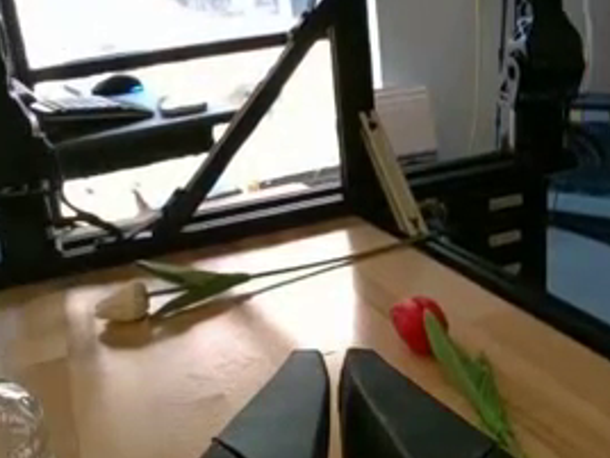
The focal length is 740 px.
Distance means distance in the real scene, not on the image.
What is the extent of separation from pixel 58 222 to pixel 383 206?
13.61 inches

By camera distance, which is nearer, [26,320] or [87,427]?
[87,427]

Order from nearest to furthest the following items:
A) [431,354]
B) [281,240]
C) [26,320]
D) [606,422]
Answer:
1. [606,422]
2. [431,354]
3. [26,320]
4. [281,240]

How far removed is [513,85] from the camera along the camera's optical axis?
2.982 feet

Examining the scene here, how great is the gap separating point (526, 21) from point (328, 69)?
244 mm

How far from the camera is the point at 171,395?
0.49 metres

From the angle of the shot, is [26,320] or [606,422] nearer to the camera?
[606,422]

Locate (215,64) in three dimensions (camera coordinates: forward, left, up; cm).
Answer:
(390.8, 48.2, 86.7)

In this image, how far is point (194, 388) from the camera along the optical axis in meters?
0.49

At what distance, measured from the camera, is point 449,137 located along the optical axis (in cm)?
368.0

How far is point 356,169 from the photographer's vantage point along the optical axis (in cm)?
82.6

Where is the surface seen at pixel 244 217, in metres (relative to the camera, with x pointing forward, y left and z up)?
(0.805, 0.067, 0.012)

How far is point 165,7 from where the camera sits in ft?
12.29

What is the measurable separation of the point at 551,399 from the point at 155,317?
1.057 ft

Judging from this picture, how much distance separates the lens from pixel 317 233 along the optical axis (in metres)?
0.78

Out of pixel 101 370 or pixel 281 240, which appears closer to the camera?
pixel 101 370

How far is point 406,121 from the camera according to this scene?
356.5 cm

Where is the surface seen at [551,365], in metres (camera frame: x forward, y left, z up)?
(0.482, -0.159, -0.088)

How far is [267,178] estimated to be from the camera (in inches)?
34.69

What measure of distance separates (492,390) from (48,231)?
480mm

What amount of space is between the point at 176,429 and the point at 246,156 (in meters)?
0.47

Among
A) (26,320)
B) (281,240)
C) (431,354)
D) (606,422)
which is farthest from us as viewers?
(281,240)
